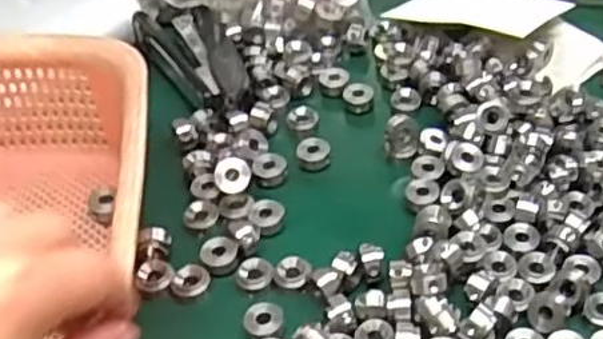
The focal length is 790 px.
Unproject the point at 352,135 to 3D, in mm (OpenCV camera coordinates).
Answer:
(33, -22, 506)

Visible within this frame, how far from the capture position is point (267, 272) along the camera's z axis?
416mm

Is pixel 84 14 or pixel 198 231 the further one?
pixel 84 14

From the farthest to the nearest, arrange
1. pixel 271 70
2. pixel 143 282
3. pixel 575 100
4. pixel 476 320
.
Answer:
1. pixel 271 70
2. pixel 575 100
3. pixel 143 282
4. pixel 476 320

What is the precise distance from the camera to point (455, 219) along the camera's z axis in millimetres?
416

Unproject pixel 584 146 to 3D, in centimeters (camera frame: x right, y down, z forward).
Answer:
(16.7, -1.4, 45.0)

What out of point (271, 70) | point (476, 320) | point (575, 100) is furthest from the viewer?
point (271, 70)

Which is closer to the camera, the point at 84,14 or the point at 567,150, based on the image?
the point at 567,150

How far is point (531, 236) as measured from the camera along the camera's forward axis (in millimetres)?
410

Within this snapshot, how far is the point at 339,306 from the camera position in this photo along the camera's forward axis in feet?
1.25

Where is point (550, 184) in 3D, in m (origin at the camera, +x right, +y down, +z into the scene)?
(0.138, 0.008, 0.425)

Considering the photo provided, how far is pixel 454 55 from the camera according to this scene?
512 mm

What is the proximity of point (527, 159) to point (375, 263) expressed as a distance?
10.8 cm

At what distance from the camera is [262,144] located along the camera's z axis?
48.7 cm

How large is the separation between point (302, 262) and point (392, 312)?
2.32 inches

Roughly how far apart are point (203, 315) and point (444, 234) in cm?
13.2

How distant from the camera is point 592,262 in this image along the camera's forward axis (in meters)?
0.39

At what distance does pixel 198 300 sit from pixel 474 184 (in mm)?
161

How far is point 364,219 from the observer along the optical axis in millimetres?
450

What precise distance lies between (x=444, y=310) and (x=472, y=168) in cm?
10.1

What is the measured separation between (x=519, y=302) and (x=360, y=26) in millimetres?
246

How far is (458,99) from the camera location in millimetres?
486

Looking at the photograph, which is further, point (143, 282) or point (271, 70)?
point (271, 70)
